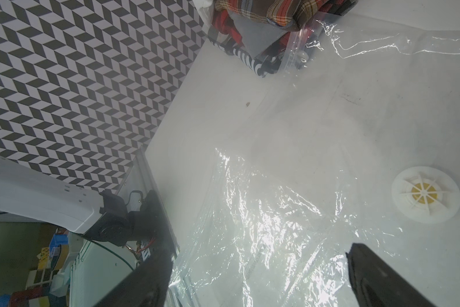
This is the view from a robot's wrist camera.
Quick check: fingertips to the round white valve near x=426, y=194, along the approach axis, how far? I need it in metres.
0.094
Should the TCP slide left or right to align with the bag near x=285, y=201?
right
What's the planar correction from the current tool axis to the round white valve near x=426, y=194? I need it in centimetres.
right 19.5 and down 5.0
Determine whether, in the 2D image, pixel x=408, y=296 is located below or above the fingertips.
below
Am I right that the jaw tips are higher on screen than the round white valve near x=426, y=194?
no
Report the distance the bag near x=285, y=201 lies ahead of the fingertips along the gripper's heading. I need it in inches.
6.1
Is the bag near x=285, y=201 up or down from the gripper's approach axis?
down
